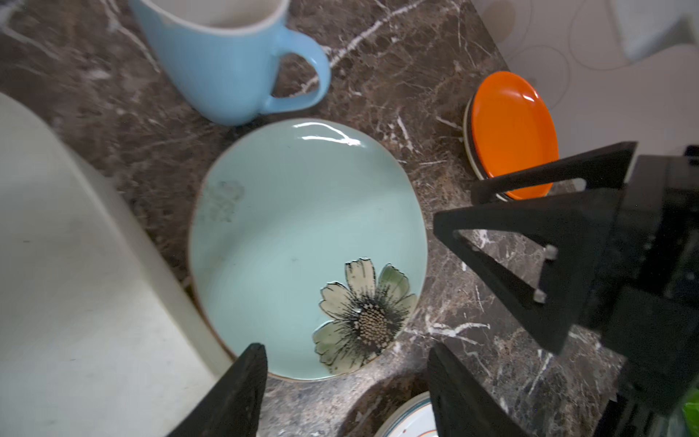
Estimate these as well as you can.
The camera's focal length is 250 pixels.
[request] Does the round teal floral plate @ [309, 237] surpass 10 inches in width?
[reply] no
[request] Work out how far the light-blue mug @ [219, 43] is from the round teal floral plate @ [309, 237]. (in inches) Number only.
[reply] 5.3
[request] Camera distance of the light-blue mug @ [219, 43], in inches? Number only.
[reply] 4.9
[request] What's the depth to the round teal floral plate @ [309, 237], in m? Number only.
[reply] 0.211
